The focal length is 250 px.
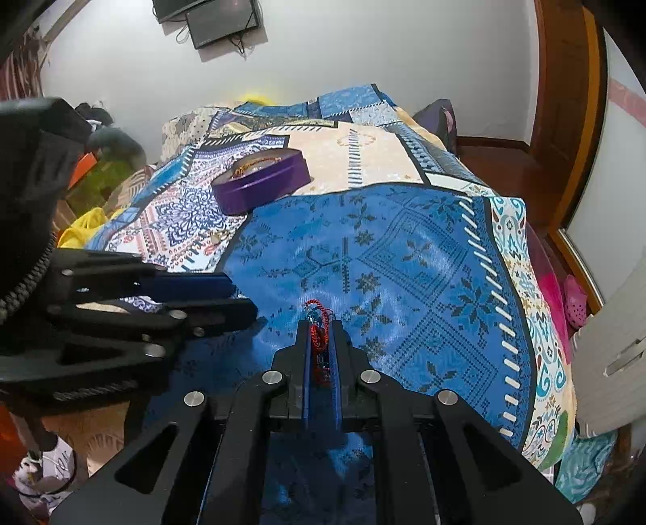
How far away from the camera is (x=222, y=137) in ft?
1.28

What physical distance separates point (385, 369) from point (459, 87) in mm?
1836

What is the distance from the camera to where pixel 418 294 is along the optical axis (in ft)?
0.41

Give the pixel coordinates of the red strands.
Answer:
(319,335)

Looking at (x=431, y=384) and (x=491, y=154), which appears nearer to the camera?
(x=431, y=384)

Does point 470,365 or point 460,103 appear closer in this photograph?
point 470,365

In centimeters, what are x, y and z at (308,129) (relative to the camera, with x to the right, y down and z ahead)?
(-1.1, -22.5, 36.3)

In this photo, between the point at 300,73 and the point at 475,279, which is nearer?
the point at 475,279

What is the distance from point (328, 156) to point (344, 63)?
131.5 cm

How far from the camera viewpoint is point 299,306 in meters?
0.14

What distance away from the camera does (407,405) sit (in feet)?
0.21

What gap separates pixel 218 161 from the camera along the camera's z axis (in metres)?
0.35

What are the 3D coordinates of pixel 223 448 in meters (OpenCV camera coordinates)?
(-0.023, 0.046, 0.047)

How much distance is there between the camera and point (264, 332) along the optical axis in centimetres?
13.4

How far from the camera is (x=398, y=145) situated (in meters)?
0.28

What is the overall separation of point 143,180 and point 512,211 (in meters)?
1.28

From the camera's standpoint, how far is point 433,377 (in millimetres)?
100

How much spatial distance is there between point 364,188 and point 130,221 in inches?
11.14
